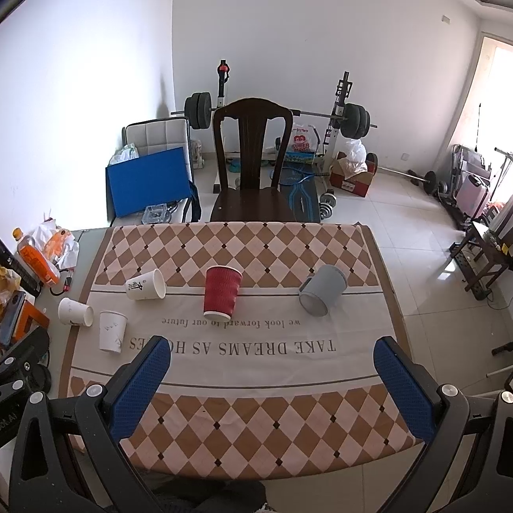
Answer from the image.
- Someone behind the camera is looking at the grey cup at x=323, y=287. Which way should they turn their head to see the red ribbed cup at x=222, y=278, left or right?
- left
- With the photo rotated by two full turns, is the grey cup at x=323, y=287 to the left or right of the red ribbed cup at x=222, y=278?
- right
